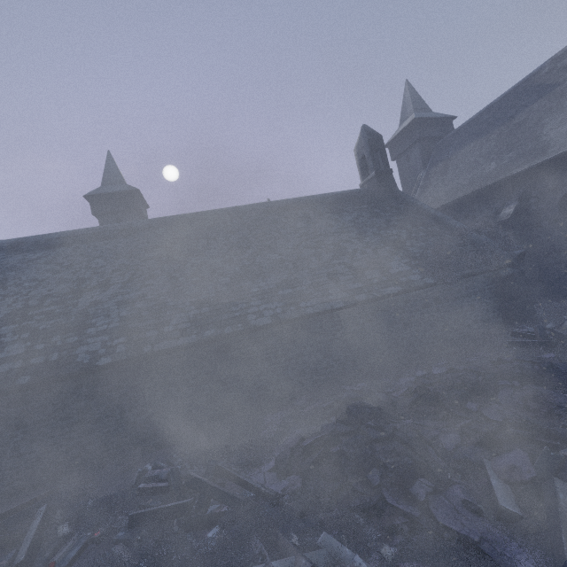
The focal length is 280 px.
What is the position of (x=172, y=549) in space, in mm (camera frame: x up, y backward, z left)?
(-4057, -4320, 1694)

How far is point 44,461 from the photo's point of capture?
307 inches

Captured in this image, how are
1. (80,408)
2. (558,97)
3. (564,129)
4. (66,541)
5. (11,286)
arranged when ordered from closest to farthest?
1. (66,541)
2. (80,408)
3. (11,286)
4. (564,129)
5. (558,97)

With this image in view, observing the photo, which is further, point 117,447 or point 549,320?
point 549,320

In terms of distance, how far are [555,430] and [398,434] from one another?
2344mm

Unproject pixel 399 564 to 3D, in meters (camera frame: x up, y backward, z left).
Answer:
(-3.37, -3.40, -1.39)

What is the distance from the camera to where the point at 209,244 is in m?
13.1

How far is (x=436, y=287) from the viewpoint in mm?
11258

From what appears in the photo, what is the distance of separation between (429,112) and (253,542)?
31.1 m

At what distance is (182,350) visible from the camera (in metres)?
8.70

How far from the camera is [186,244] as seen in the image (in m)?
13.3

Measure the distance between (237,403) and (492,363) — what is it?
7.76 m

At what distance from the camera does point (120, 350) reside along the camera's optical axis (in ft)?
28.1

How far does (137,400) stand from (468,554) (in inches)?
327

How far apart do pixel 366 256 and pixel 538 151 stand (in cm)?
1082

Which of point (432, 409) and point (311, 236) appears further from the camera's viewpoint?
point (311, 236)

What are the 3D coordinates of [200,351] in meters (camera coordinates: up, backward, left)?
(-2.15, -8.98, 2.63)

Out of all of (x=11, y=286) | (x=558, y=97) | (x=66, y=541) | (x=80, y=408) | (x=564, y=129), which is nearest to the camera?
(x=66, y=541)

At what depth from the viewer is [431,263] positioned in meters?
11.4

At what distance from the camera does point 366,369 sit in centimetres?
1015

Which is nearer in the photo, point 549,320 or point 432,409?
point 432,409

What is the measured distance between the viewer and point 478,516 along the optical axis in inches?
144

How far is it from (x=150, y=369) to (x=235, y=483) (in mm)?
4503
